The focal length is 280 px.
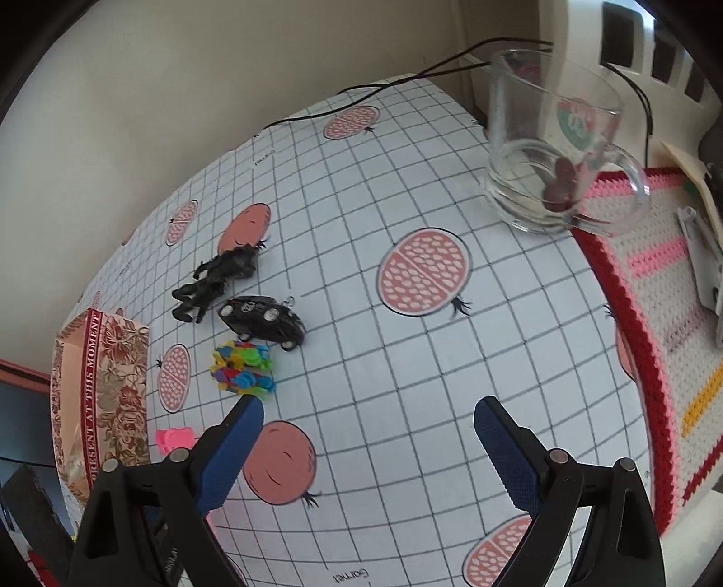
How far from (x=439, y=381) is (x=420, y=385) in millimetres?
16

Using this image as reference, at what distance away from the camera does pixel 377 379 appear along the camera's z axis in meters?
0.225

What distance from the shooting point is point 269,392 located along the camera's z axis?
0.240 m

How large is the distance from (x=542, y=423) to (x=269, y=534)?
0.267m

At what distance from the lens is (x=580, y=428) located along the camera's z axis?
0.156 meters

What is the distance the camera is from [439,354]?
21.6 centimetres

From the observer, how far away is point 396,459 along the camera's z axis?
0.197 m

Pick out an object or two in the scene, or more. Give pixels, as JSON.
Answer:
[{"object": "glass mug", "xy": [551, 148]}, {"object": "floral box", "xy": [102, 388]}, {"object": "crochet mat", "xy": [655, 316]}, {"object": "black toy car", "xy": [262, 321]}]

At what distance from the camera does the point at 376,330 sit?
0.783 ft

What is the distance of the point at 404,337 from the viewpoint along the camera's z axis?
229 millimetres

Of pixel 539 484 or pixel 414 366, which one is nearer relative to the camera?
pixel 539 484

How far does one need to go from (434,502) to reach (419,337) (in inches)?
5.53

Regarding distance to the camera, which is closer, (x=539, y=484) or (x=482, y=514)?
(x=539, y=484)

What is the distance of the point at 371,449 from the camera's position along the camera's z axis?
20.5 cm

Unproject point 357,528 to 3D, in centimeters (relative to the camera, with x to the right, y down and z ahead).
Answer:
(-0.6, 19.4, 18.2)

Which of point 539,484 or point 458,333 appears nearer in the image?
point 539,484

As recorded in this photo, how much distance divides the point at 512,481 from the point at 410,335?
0.165m

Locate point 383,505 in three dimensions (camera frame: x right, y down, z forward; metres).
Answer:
(0.016, 0.166, 0.185)
